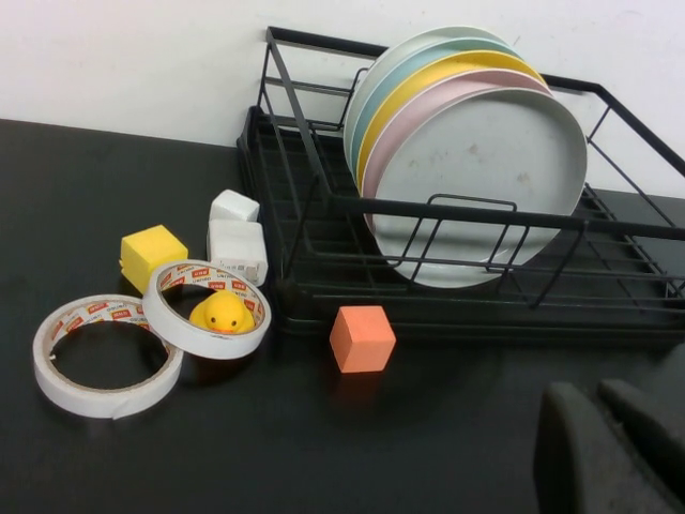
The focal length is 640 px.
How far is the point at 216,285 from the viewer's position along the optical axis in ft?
1.76

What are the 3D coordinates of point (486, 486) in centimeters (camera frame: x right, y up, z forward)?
(10.3, -15.5, 45.4)

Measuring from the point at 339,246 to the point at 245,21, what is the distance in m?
0.27

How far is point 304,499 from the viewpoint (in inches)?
16.13

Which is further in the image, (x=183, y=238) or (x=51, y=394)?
(x=183, y=238)

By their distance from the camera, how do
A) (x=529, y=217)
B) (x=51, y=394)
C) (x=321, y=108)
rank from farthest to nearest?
(x=321, y=108), (x=529, y=217), (x=51, y=394)

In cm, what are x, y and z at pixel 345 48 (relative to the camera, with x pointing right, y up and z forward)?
(0.8, 24.4, 73.0)

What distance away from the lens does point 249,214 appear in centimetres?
59.1

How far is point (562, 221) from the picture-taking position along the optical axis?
509 mm

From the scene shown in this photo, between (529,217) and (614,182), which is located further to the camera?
(614,182)

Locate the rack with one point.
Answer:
[311, 203]

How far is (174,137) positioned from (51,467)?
452mm

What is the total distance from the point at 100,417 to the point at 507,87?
1.285 ft

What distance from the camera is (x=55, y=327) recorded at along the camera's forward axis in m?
0.45

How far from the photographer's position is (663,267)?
74.9 centimetres

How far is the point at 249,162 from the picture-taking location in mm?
697

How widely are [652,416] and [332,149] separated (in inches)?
27.41

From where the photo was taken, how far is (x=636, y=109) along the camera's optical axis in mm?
876
